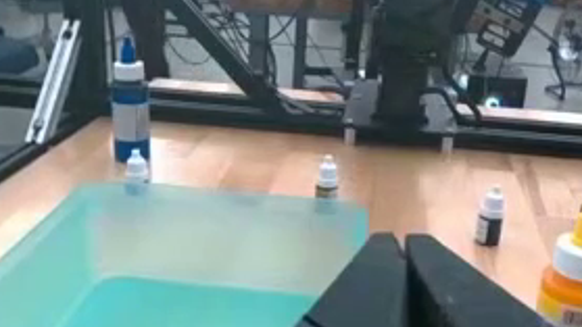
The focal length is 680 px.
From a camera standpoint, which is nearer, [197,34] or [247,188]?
[247,188]

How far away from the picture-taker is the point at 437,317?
0.271 ft

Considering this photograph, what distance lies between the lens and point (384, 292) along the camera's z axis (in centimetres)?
8.4

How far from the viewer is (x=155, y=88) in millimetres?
845

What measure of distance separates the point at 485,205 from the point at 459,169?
15.7cm

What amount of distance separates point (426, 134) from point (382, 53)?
0.331 feet

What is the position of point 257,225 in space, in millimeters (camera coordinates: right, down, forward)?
(-22, 42, 458)

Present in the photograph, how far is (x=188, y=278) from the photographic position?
467 mm

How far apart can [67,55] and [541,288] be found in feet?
1.925

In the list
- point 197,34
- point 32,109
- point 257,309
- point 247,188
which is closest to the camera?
point 257,309

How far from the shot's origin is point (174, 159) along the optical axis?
2.260ft

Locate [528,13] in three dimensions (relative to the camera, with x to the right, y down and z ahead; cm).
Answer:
(21.0, -13.2, 58.6)

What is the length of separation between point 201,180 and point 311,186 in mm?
103

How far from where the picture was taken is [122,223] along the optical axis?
46.3 centimetres

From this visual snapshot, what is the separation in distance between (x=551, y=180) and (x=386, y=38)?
225 mm

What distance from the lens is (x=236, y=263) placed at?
0.464 metres

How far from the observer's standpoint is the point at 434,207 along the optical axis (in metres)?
0.599

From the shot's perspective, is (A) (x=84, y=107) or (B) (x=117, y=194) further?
(A) (x=84, y=107)

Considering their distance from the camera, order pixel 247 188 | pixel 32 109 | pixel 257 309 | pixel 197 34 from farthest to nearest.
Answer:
pixel 32 109 > pixel 197 34 > pixel 247 188 > pixel 257 309

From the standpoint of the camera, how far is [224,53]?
2.462ft

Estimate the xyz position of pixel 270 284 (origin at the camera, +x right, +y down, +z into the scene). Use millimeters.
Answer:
(-13, 82, 460)

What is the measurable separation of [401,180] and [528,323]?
59.0 cm

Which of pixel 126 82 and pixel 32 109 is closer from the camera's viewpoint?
pixel 126 82
